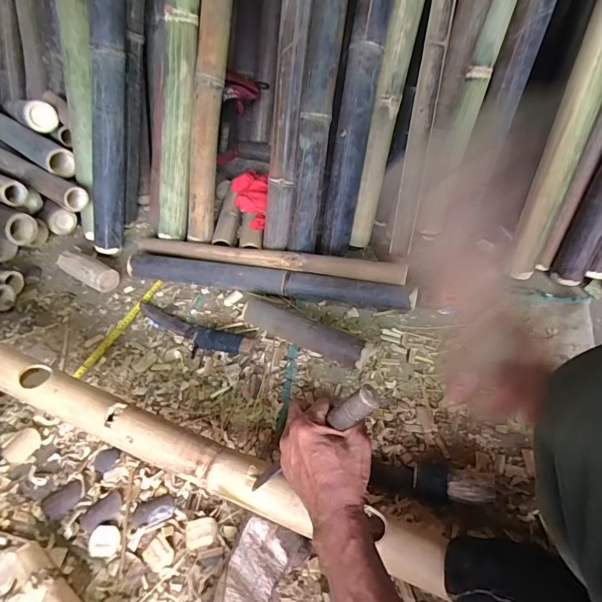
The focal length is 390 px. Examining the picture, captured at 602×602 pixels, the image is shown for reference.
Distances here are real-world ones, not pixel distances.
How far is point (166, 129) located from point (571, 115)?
2.828ft

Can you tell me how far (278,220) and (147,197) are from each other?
0.45 m

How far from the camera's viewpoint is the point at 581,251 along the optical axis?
2.734ft

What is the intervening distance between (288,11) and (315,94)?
0.16 metres

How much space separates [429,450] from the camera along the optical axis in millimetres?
641

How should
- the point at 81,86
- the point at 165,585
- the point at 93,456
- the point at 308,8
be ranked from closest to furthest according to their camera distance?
the point at 165,585 → the point at 93,456 → the point at 308,8 → the point at 81,86

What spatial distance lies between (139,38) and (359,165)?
0.56 m

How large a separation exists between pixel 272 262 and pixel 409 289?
0.30 m

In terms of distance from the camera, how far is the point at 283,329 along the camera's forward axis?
76.0 centimetres

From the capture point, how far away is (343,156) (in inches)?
32.43

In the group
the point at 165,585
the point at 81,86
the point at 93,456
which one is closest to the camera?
the point at 165,585

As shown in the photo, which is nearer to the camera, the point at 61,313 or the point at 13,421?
the point at 13,421

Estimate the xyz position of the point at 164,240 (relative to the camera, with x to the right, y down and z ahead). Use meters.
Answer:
(-0.340, -0.151, 0.967)

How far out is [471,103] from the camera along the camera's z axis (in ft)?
2.74

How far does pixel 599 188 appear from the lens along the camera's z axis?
2.532ft

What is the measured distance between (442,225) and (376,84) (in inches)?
15.52

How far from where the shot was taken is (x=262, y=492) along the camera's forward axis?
51.2 centimetres

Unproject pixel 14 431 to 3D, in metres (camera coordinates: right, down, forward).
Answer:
(-0.504, 0.229, 0.686)

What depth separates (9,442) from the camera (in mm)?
659

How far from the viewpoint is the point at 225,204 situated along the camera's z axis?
1045mm

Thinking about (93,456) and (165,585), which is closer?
(165,585)

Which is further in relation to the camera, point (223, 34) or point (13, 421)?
point (223, 34)

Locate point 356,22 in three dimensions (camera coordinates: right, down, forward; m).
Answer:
(0.105, -0.524, 0.728)
